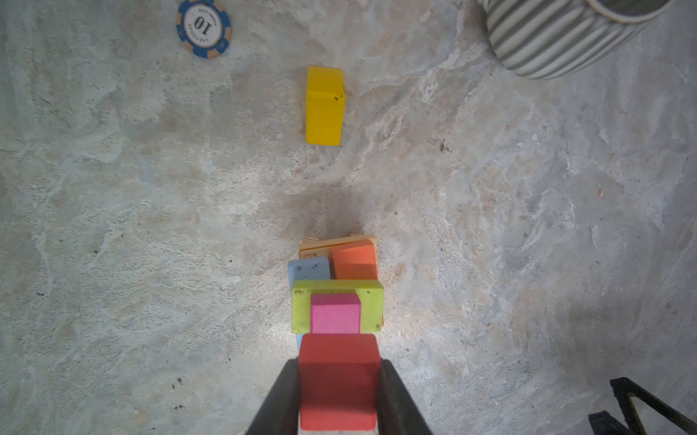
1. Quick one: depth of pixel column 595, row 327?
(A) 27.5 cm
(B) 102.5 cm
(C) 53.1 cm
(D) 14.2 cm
A
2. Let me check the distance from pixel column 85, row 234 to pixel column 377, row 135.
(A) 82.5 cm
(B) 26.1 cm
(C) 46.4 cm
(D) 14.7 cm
B
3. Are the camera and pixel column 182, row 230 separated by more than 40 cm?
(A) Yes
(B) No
B
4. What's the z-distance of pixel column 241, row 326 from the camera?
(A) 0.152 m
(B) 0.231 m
B
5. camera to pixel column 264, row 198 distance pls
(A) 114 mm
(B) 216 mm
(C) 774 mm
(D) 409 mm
B
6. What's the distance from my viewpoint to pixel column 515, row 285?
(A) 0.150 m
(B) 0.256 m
B
